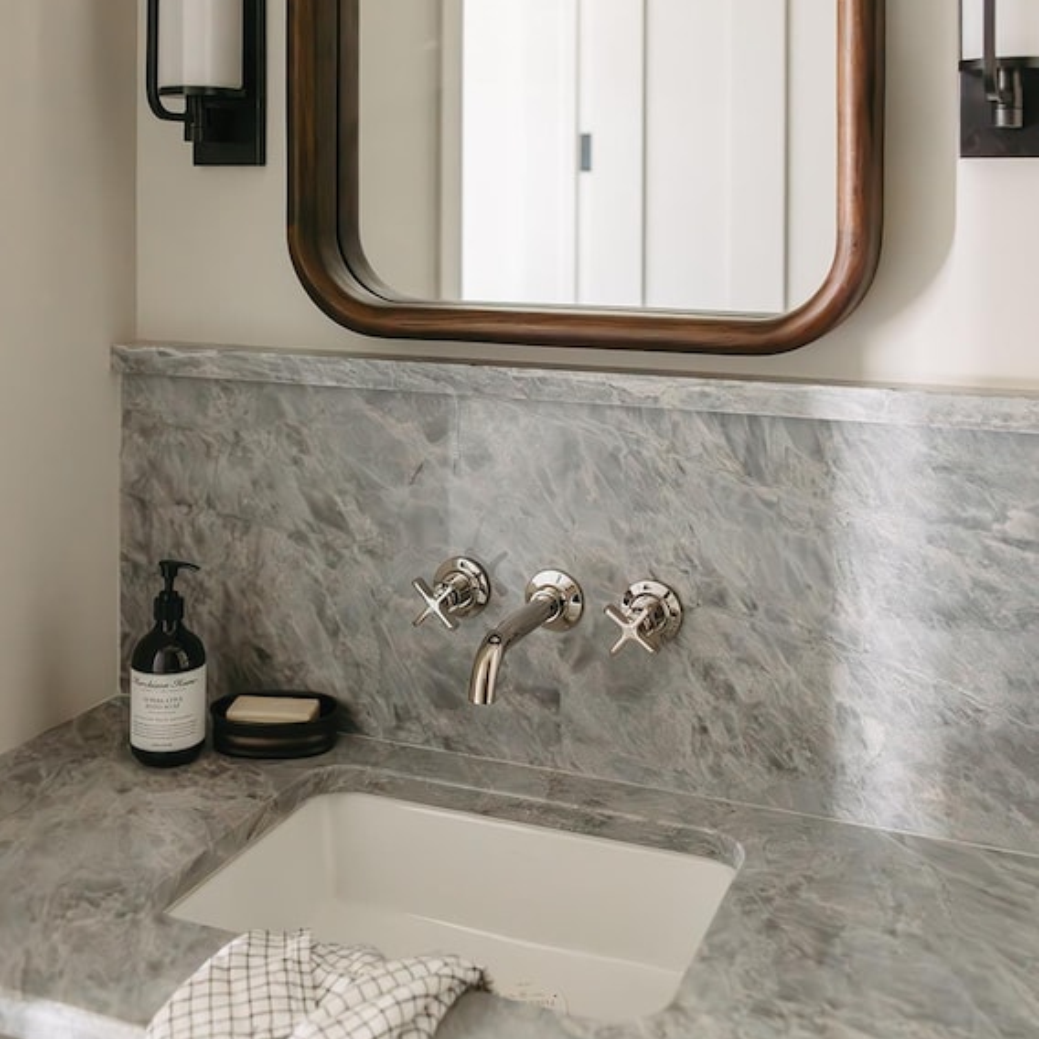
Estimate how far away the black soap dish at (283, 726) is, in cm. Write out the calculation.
Opposite edges: (212, 728), (339, 724)
Actual size: about 12.7 cm
Size in pixels = sqrt((339 - 212)^2 + (728 - 724)^2) = 127 px
Focal length: about 1340 px
Depth = focal length * actual size / size in pixels = 1340 * 12.7 / 127 = 134.0 cm
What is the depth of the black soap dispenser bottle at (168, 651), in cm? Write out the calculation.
Opposite edges: (167, 560), (167, 768)
Actual size: about 20.3 cm
Size in pixels = 768 - 560 = 208 px
Depth = focal length * actual size / size in pixels = 1340 * 20.3 / 208 = 130.8 cm
